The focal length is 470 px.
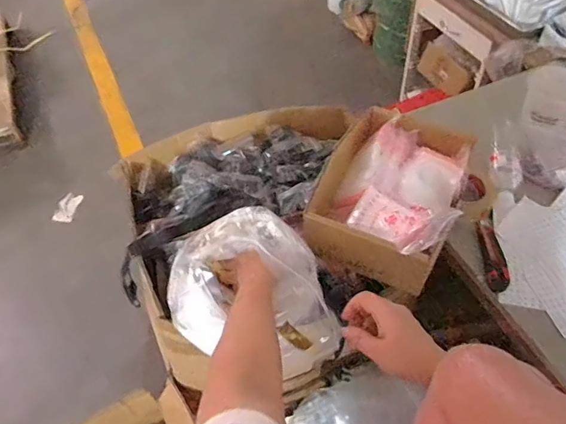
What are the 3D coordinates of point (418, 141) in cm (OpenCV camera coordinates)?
(24.9, -13.1, 85.0)

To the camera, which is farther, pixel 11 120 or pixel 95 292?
pixel 11 120

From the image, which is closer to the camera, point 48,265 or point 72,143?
point 48,265

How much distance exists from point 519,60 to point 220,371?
4.375 feet

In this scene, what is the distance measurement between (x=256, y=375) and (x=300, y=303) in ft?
0.649

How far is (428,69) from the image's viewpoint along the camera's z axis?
182.3cm

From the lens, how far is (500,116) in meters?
0.973

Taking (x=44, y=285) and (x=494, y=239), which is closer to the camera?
(x=494, y=239)

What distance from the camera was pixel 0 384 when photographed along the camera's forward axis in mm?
1761

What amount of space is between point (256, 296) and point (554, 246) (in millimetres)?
589

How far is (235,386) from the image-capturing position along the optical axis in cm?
46.2

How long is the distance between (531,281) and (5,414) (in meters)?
1.749

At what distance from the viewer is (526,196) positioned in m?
0.920

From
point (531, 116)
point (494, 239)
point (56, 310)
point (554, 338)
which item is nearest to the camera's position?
point (554, 338)

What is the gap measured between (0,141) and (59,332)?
1.116 metres

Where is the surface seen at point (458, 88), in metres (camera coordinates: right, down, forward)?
(0.641, -0.452, 1.674)

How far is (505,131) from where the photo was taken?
0.966 metres

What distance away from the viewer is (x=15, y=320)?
1.833 metres

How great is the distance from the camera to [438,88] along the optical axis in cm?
176.9

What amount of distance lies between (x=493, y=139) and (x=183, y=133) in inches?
26.34

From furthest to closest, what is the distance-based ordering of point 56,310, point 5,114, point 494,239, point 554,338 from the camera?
point 5,114
point 56,310
point 494,239
point 554,338

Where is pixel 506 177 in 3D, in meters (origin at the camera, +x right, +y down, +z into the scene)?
(0.454, -0.070, 0.929)

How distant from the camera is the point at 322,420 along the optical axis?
93.9 centimetres
